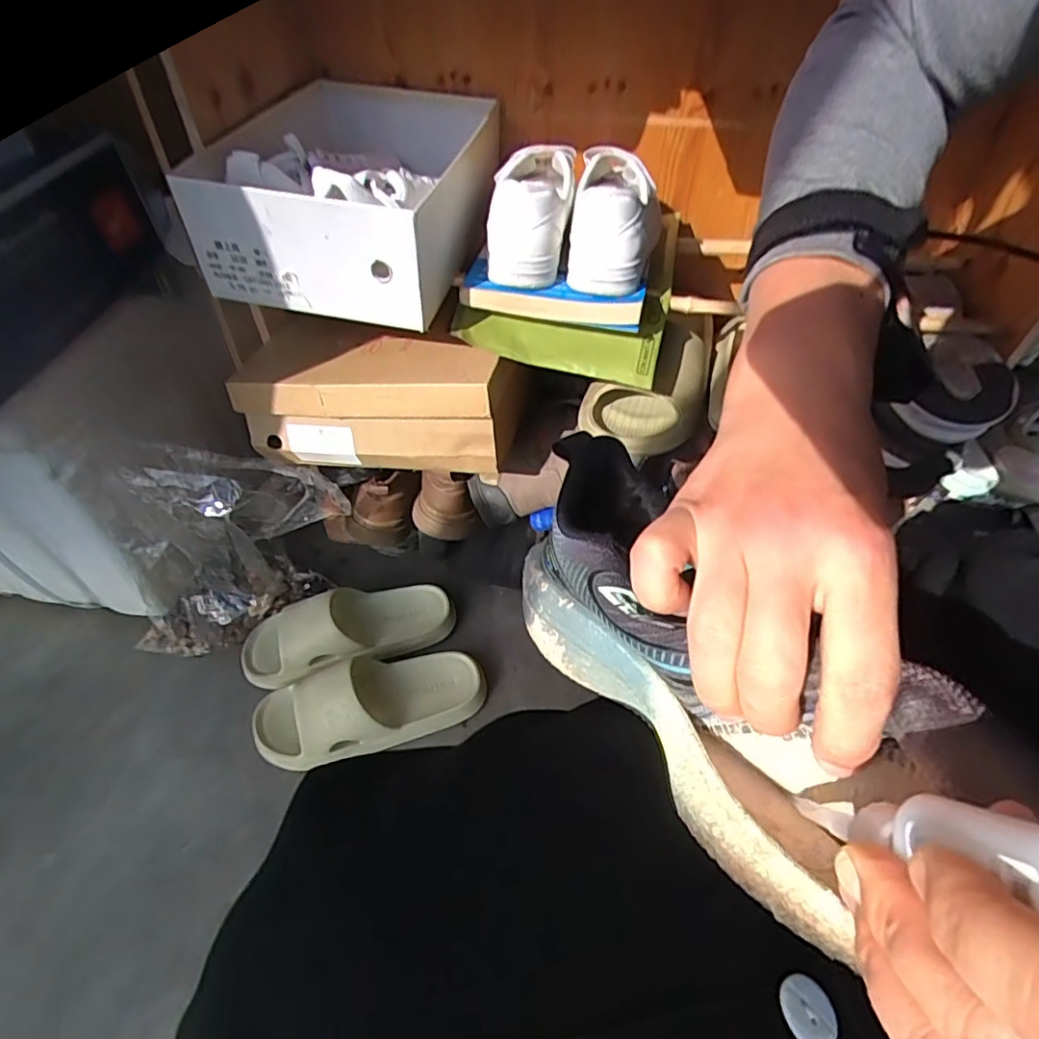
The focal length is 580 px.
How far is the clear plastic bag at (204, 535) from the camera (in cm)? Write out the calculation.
Opposite edges: (73, 496), (348, 498)
Physical size parallel to the image plane ≈ 30.8 cm
Apparent size = sqrt((348 - 73)^2 + (498 - 496)^2) = 275 px
Depth = focal length * physical size / apparent size = 580 * 30.8 / 275 = 65.0 cm
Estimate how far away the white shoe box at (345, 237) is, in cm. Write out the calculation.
Opposite edges: (167, 181), (493, 181)
Physical size parallel to the image plane ≈ 30.8 cm
Apparent size = 493 - 167 = 326 px
Depth = focal length * physical size / apparent size = 580 * 30.8 / 326 = 54.8 cm
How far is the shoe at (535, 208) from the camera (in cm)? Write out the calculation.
Opposite edges: (543, 144), (517, 289)
Physical size parallel to the image plane ≈ 12.9 cm
Apparent size = sqrt((543 - 517)^2 + (289 - 144)^2) = 147 px
Depth = focal length * physical size / apparent size = 580 * 12.9 / 147 = 50.9 cm
